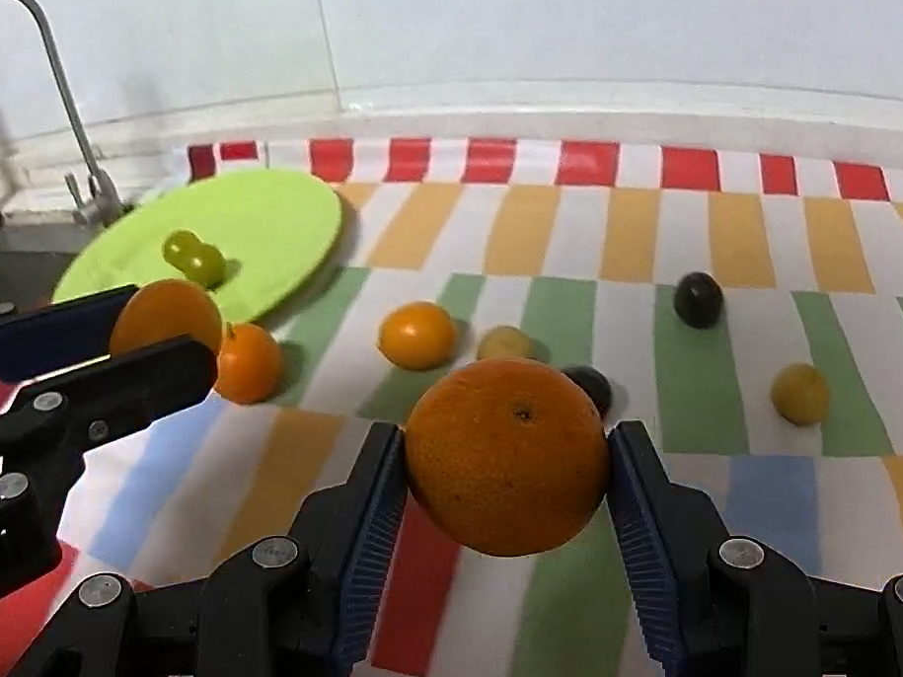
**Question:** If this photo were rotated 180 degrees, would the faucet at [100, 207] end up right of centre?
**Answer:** Yes.

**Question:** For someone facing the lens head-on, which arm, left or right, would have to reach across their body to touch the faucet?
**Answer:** Left.

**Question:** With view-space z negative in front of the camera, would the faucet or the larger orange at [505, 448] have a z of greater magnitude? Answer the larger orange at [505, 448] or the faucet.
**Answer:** The faucet.

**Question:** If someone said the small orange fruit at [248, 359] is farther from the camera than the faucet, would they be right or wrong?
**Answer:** Wrong.

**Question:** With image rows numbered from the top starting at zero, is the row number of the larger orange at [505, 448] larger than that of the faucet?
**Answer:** Yes.

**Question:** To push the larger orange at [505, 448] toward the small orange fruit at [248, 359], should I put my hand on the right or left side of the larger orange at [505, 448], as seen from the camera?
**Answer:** Right.

